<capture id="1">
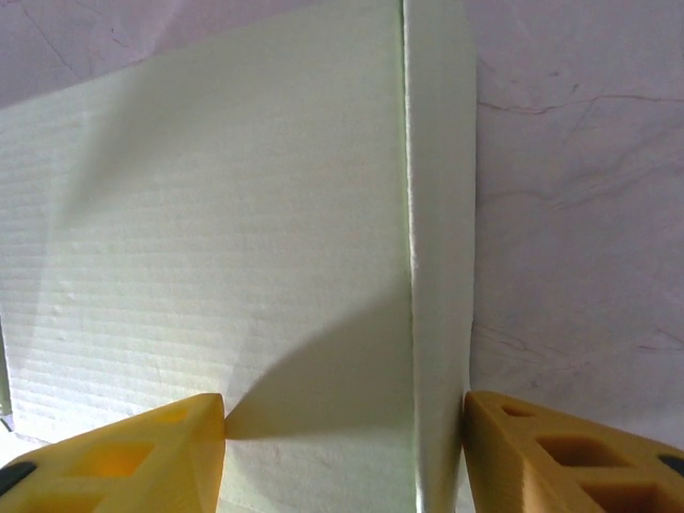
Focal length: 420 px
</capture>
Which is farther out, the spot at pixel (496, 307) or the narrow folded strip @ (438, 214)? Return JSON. {"answer": "spot at pixel (496, 307)"}
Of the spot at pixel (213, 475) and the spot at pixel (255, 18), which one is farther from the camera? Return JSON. {"answer": "spot at pixel (255, 18)"}
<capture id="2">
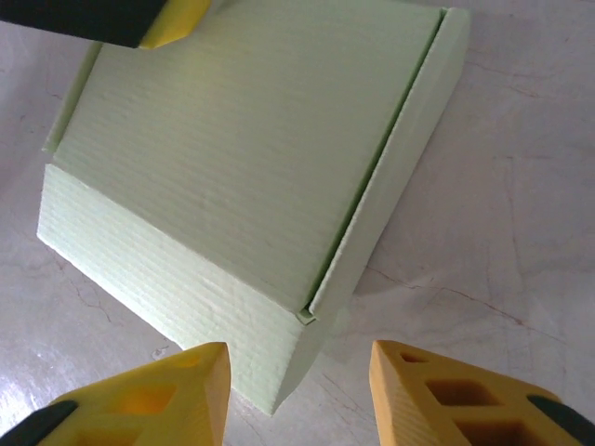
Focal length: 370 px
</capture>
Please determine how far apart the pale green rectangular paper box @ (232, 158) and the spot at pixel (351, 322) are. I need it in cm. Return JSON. {"answer_cm": 8.0}
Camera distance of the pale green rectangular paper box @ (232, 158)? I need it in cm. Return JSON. {"answer_cm": 12.7}
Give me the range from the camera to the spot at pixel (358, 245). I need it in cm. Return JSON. {"answer_cm": 12.2}
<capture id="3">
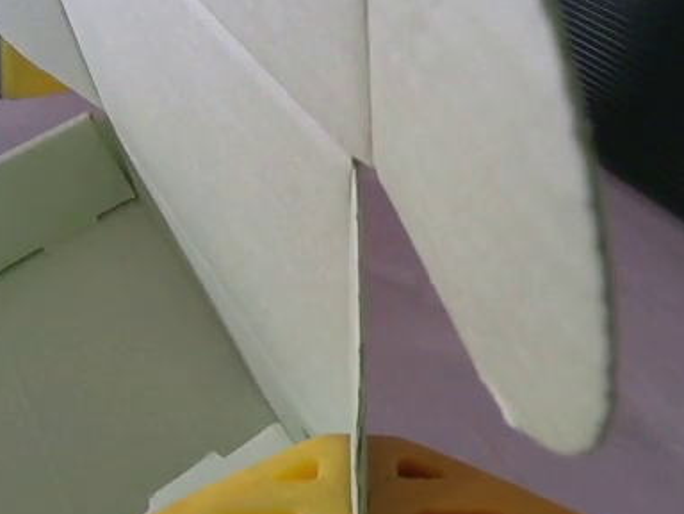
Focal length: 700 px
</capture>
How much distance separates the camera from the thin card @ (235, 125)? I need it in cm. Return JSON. {"answer_cm": 9.2}
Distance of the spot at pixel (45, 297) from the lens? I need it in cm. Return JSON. {"answer_cm": 22.7}
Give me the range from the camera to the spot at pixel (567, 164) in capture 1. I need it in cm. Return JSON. {"answer_cm": 9.3}
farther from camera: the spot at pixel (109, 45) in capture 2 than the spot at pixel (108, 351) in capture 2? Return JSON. {"answer": false}
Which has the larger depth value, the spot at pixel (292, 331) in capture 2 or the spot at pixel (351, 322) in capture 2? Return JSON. {"answer": "spot at pixel (351, 322) in capture 2"}
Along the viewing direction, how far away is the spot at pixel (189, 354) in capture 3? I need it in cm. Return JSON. {"answer_cm": 21.1}
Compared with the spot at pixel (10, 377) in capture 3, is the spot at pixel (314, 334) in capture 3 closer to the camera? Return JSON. {"answer": true}
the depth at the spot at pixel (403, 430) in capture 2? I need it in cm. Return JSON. {"answer_cm": 6.7}
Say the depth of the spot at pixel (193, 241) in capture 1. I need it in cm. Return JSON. {"answer_cm": 9.2}
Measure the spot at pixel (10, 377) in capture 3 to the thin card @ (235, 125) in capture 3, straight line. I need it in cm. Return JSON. {"answer_cm": 15.9}
